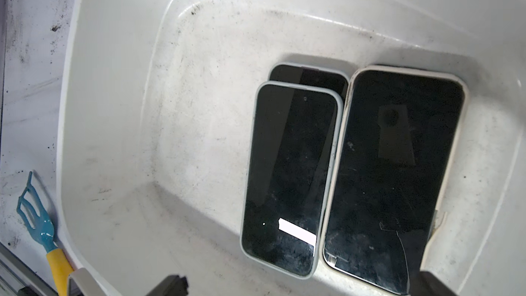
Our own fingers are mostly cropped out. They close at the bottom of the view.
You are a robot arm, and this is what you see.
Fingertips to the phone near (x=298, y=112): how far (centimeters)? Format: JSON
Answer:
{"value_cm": 13.5}
